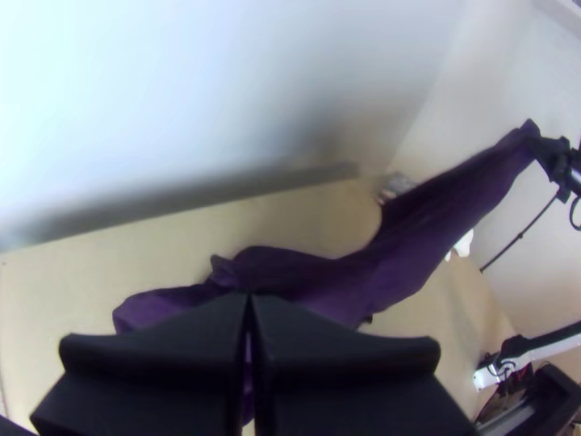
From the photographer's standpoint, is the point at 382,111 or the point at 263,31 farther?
the point at 382,111

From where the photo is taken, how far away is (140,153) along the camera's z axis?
0.61 meters

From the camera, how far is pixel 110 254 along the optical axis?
440mm

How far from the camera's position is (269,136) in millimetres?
792

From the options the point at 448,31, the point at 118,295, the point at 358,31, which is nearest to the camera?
the point at 118,295

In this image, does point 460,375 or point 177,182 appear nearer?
point 460,375

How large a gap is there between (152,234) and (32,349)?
0.33 m

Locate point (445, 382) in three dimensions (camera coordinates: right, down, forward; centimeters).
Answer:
(36.2, 35.3, 46.8)

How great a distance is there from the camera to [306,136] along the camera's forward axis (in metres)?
0.87

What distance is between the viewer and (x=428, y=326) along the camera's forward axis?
553 mm

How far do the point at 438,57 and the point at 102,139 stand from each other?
1.19 meters

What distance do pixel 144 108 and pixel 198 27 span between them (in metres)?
0.22

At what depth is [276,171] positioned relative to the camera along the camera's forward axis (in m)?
0.93

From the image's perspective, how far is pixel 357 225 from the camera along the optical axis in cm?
69.2

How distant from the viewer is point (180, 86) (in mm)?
532

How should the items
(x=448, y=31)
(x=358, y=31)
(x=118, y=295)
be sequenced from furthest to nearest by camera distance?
(x=448, y=31) → (x=358, y=31) → (x=118, y=295)

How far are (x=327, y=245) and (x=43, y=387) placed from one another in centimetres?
63.0

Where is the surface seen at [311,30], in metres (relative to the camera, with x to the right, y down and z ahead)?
(0.068, -0.458, 0.571)

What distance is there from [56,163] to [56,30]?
32.9 centimetres

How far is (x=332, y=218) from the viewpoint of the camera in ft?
2.24

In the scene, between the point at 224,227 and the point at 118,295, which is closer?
the point at 118,295

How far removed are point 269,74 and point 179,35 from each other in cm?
25.2

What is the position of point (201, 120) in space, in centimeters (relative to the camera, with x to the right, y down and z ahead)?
(-21.4, -24.3, 63.2)
